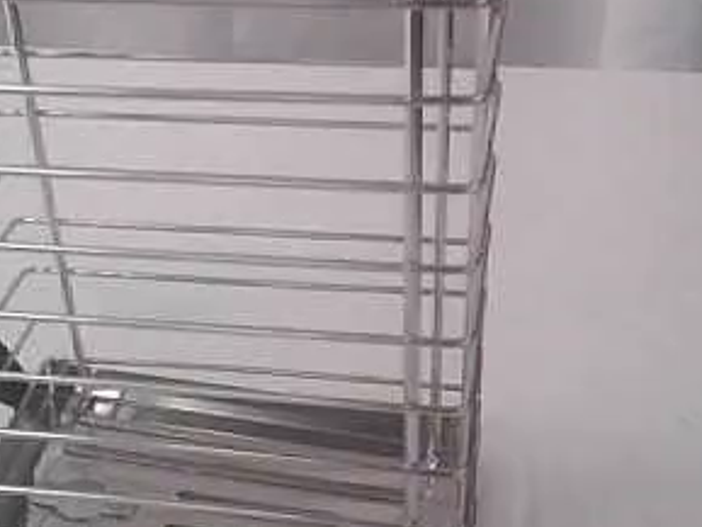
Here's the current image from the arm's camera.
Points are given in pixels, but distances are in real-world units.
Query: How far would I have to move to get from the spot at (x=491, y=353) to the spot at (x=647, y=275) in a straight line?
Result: Roughly 3.6 inches.
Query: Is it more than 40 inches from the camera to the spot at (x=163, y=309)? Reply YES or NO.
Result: NO.
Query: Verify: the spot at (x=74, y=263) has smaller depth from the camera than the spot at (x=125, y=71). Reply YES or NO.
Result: YES.
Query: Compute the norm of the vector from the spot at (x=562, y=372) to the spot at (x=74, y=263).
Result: Roughly 8.2 inches.
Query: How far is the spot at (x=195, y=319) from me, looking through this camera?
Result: Roughly 18.5 inches.
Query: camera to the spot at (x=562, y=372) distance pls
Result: Roughly 17.6 inches.
